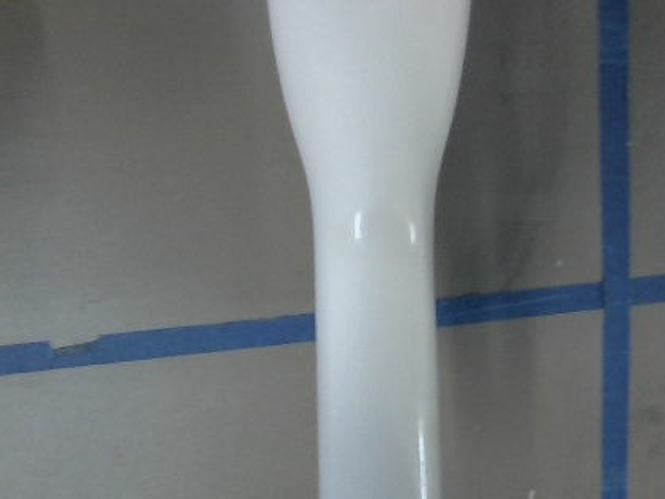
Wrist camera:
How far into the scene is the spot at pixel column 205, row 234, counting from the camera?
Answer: 236 millimeters
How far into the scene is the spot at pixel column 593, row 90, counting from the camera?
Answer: 240 millimeters
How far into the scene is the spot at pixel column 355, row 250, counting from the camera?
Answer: 147 millimeters
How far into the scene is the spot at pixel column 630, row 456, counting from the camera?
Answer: 268 millimeters
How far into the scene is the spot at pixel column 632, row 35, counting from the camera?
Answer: 237 millimeters
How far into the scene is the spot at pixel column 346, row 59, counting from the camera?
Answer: 146 millimeters
